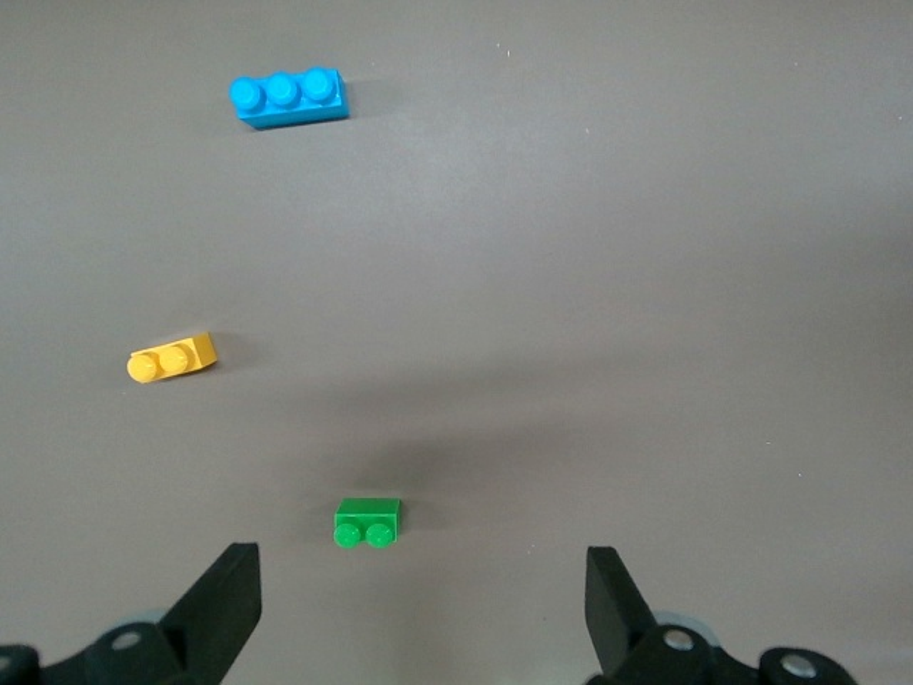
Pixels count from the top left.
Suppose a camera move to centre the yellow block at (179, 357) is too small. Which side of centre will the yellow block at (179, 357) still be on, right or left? left
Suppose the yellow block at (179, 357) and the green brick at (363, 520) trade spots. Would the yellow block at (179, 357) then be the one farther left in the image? no
